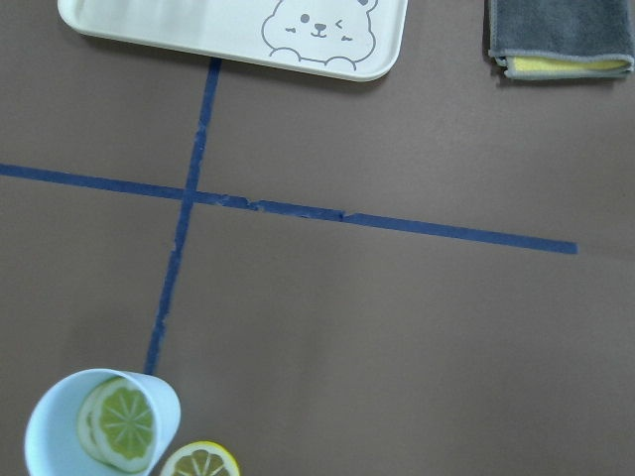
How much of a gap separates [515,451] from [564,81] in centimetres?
31.5

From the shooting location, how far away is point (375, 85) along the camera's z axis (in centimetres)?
40.6

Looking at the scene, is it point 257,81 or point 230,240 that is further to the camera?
point 257,81

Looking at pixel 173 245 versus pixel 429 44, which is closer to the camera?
pixel 173 245

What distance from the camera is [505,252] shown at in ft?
1.23

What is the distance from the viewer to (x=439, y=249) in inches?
14.71

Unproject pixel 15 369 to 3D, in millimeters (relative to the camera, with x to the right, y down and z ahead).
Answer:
(-232, 102, 349)

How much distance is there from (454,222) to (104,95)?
0.32 m

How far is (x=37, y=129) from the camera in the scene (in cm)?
39.2

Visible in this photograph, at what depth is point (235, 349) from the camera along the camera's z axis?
1.165 feet

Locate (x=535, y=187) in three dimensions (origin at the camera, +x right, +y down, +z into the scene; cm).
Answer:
(18.2, -4.1, 38.6)

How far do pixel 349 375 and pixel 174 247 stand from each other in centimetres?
17.3

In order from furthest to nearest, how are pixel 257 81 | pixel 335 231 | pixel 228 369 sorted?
pixel 257 81 → pixel 335 231 → pixel 228 369

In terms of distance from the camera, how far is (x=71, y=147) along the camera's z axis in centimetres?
38.9

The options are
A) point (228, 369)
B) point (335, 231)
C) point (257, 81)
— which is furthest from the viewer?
point (257, 81)

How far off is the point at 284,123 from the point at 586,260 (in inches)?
10.84

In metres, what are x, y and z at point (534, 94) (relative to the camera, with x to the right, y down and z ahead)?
(0.190, -0.125, 0.405)

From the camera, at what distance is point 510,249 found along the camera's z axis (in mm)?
374

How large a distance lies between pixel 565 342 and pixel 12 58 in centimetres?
52.8

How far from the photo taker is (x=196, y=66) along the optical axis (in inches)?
16.03

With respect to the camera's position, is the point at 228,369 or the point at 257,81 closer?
the point at 228,369

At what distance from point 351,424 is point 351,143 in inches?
8.93

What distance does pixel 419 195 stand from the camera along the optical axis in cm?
38.3
